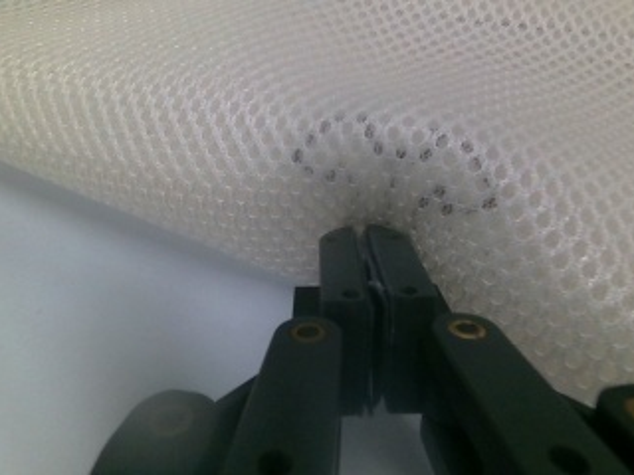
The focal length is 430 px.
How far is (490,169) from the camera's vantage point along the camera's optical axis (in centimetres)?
9.4

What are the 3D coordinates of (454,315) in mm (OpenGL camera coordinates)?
(24, -13, -74)

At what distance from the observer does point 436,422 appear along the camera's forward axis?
0.072 m

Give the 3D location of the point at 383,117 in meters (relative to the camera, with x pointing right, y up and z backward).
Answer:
(0.015, 0.027, -0.098)

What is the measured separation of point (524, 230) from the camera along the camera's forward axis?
0.303ft

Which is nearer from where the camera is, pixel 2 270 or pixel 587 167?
pixel 587 167

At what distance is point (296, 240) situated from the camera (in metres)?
0.116

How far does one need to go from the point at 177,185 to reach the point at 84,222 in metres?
0.046

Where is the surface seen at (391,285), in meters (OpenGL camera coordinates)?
(0.014, -0.009, -0.079)

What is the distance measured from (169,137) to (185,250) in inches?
1.32

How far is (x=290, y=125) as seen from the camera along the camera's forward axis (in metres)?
0.102

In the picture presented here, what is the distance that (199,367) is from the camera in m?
0.120

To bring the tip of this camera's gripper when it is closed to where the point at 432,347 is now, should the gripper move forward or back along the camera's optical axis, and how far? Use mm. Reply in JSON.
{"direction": "back", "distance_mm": 43}

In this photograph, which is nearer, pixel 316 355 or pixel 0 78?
pixel 316 355

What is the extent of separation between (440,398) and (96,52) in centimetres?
13.6

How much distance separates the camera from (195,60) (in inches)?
4.85

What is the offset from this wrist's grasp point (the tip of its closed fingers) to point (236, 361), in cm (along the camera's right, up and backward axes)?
(-3.3, -2.8, -0.9)

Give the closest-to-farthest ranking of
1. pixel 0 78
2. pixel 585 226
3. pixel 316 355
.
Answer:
1. pixel 316 355
2. pixel 585 226
3. pixel 0 78

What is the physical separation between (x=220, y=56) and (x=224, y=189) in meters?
0.046

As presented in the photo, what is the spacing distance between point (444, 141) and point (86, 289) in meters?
0.113

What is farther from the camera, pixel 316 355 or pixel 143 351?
pixel 143 351

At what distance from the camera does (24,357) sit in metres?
0.123

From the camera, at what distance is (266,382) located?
2.32 inches

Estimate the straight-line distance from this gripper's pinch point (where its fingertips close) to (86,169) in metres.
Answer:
0.080

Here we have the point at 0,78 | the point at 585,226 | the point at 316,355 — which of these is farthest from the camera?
the point at 0,78

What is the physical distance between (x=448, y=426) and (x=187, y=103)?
9.2cm

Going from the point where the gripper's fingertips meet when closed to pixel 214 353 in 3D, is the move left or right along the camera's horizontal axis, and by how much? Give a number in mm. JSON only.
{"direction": "left", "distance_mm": 39}
